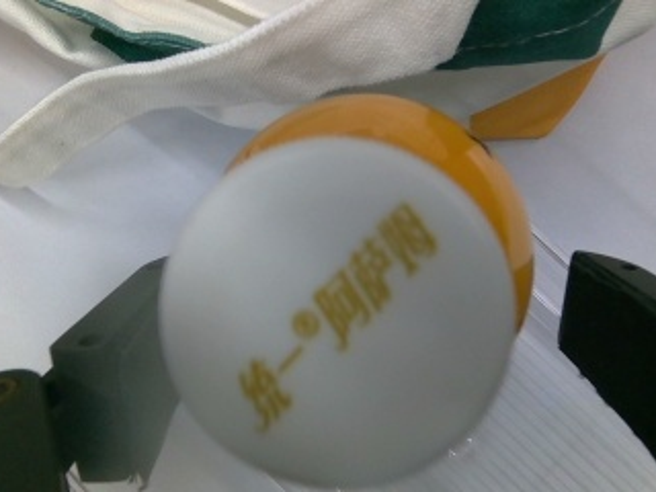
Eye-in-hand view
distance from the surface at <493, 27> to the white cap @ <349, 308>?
Approx. 78 millimetres.
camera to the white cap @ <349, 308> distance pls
Approx. 58 millimetres.
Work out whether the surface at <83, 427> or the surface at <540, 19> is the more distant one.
The surface at <540, 19>.
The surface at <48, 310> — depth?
Approx. 228 millimetres.
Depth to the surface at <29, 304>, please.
Approx. 229 millimetres.
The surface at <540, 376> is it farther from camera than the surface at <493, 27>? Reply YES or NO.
YES.
